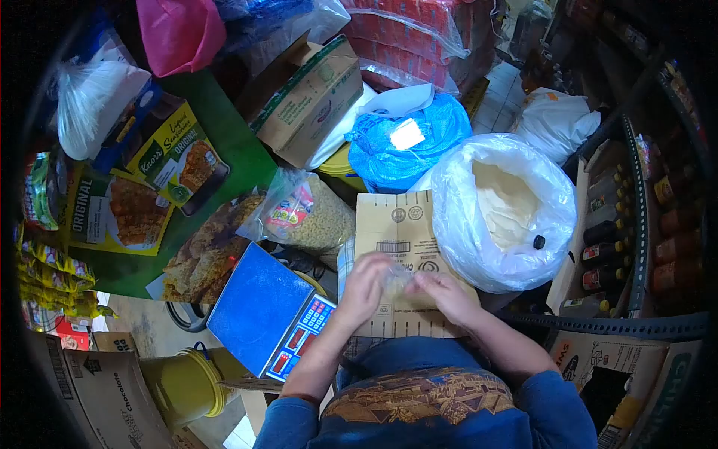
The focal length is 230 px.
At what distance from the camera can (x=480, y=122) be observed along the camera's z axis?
111.7 centimetres

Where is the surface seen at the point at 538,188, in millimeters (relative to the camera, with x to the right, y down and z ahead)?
(391, -99, 414)

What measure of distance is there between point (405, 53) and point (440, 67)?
10.6 centimetres

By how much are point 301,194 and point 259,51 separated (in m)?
0.435

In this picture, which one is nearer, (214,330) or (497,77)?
(214,330)

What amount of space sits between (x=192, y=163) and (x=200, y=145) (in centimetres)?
3.8

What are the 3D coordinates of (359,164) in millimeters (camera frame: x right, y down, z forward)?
(-21, -166, 555)

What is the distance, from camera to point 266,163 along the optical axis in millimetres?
502

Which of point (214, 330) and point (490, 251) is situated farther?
point (214, 330)

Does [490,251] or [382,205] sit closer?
[490,251]

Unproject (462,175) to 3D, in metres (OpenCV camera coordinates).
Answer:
(0.188, -0.112, 0.424)

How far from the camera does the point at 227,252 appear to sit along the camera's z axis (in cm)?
54.3

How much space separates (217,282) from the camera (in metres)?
0.563

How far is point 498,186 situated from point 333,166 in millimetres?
509

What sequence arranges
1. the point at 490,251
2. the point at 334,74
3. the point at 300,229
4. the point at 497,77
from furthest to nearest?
the point at 497,77, the point at 300,229, the point at 334,74, the point at 490,251

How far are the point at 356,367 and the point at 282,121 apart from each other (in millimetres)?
545

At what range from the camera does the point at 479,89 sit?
2.965 ft

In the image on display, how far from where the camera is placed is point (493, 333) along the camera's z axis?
29.4 centimetres

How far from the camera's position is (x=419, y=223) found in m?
0.505

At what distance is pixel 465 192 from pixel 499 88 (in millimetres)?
1468

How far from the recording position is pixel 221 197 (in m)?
0.429

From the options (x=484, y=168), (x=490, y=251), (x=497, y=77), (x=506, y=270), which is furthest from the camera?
(x=497, y=77)

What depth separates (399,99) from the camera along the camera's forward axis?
53.3cm
